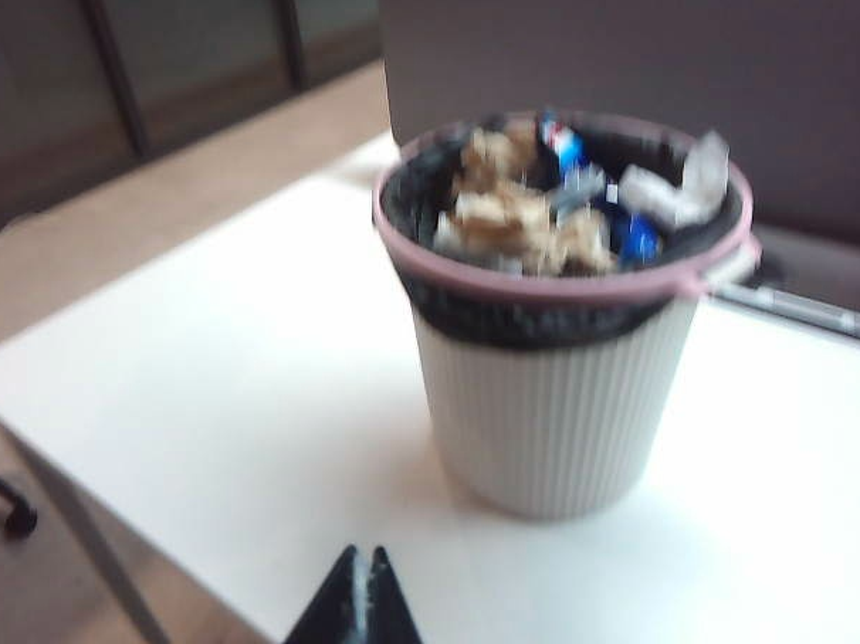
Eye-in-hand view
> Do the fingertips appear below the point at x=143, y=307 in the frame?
yes
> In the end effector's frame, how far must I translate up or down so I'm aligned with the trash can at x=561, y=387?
down 18.1 cm
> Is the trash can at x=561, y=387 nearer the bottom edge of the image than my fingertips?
no
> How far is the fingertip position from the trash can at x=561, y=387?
33.2 cm
